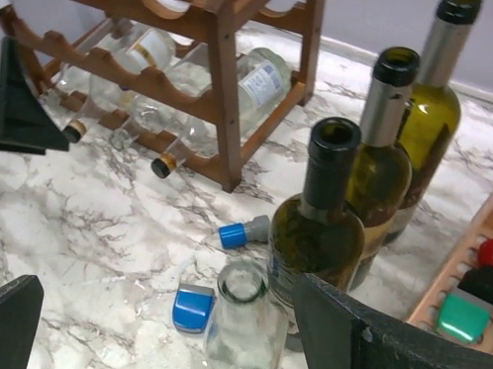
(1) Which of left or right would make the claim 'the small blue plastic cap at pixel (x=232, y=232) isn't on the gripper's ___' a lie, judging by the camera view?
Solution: Right.
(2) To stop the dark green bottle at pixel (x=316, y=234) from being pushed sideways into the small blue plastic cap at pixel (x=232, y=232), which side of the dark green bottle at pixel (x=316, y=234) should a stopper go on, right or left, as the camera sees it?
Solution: Left.
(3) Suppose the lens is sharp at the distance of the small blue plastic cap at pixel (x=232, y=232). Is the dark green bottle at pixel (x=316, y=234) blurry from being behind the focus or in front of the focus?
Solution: In front of the focus.
